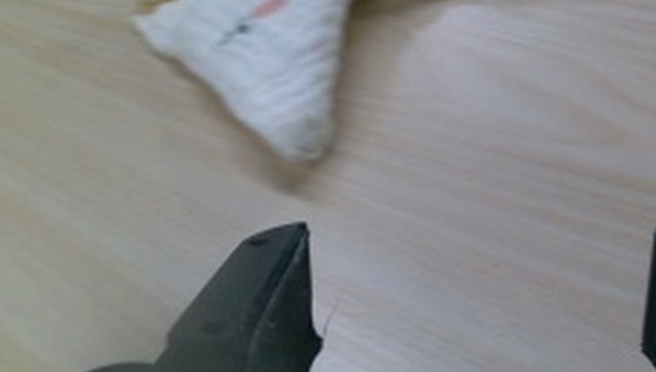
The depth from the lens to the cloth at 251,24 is 23.3 cm.
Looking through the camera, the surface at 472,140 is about 17.8 cm away.
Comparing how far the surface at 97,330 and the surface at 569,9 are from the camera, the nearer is the surface at 97,330.
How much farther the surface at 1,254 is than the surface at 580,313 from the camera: 6.9 cm.
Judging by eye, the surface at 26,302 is 18.5 cm from the camera.
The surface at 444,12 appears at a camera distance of 22.6 cm.
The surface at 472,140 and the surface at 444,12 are 6.9 cm apart.
